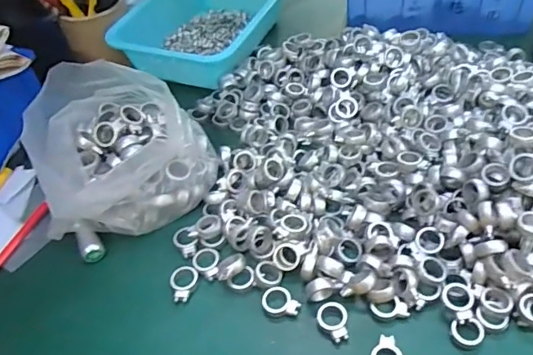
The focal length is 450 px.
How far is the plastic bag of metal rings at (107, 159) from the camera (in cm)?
48.4
